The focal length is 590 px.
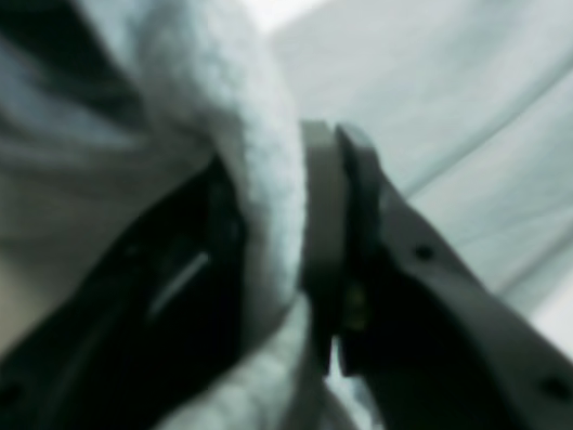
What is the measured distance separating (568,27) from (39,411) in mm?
254

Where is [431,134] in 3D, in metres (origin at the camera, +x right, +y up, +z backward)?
(0.057, 0.032, -0.230)

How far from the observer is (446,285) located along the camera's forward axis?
0.263 ft

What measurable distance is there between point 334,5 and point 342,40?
0.047 ft

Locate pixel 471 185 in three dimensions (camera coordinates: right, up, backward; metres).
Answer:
(0.073, 0.012, -0.233)

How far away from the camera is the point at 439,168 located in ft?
0.750

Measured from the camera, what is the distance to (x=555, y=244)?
0.244 meters

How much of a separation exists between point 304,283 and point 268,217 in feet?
0.041

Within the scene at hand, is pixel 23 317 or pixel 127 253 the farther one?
pixel 23 317

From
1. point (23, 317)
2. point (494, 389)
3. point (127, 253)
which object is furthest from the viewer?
point (23, 317)

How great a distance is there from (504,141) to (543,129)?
0.74 inches

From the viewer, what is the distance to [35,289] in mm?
204

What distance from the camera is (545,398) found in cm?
6.2

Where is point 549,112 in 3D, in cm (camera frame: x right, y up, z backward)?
(11.0, 4.3, -24.5)

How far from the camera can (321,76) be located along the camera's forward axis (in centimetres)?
22.8

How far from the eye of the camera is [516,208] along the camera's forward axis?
0.786ft

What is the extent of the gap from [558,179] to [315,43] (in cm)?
11.5

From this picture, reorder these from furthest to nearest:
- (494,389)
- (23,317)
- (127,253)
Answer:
1. (23,317)
2. (127,253)
3. (494,389)

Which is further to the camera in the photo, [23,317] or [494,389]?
[23,317]

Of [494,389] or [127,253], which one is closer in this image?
[494,389]

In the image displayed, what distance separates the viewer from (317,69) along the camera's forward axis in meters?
0.228

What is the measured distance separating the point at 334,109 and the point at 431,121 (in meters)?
0.039

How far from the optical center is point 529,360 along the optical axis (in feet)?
0.220
